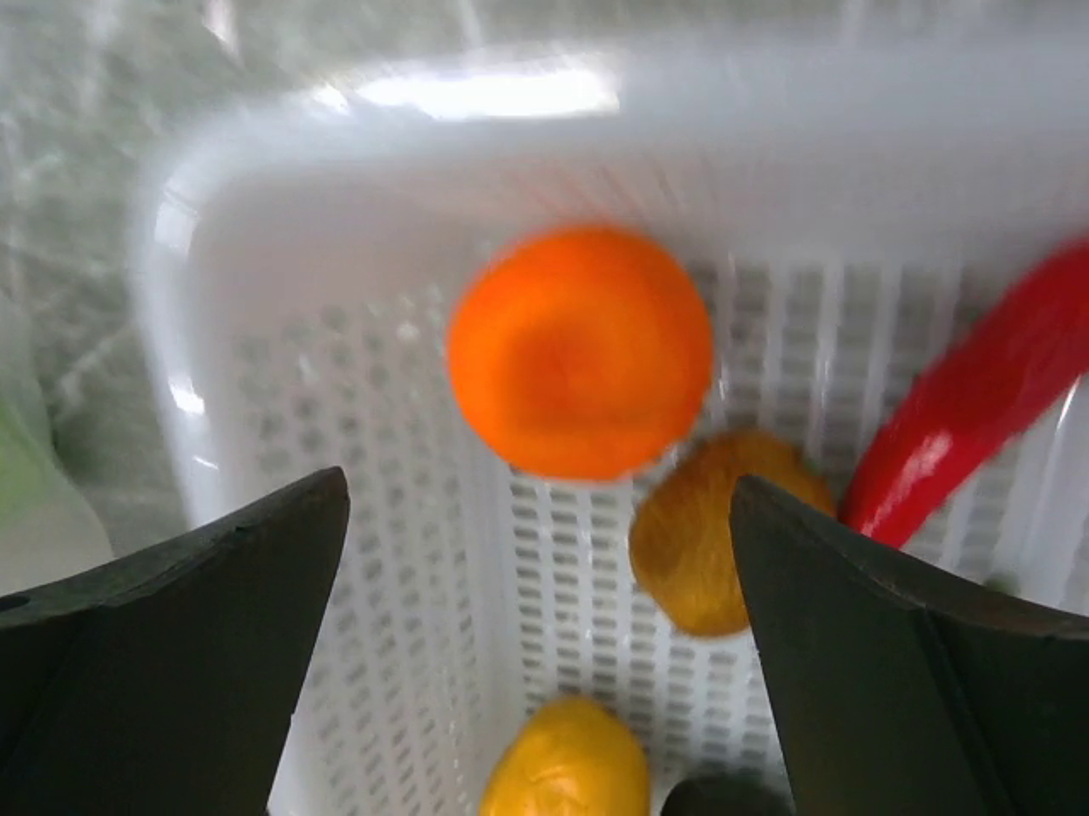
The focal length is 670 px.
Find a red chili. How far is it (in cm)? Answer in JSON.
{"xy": [1023, 356], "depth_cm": 16.8}
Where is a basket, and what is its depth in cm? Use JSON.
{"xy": [853, 199], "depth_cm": 15.2}
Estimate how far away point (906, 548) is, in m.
0.226
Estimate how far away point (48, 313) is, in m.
0.296
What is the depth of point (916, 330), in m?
0.199
